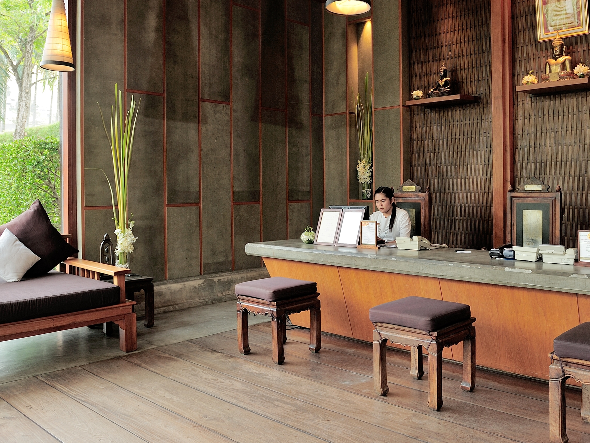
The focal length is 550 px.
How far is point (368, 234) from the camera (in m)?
4.352
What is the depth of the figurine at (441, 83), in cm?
602.7
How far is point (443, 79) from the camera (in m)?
5.955
